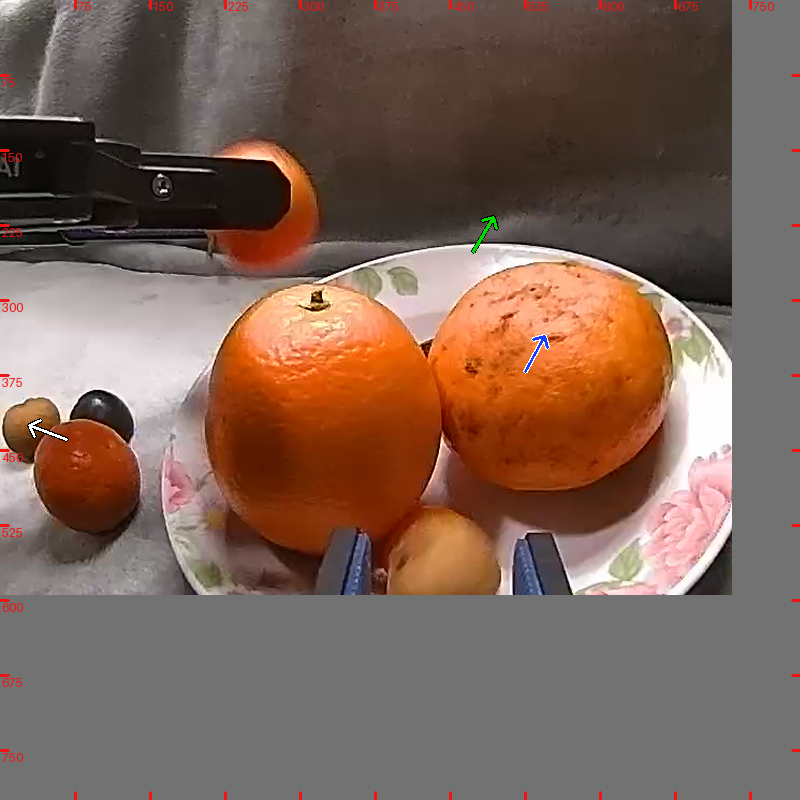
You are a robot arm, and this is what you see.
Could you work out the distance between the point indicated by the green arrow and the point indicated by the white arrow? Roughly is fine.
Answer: I get 22 centimeters.
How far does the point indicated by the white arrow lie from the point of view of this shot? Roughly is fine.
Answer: It's about 25 centimeters away.
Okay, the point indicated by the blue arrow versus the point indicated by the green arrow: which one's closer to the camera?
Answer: Pretty sure it's the point indicated by the blue arrow.
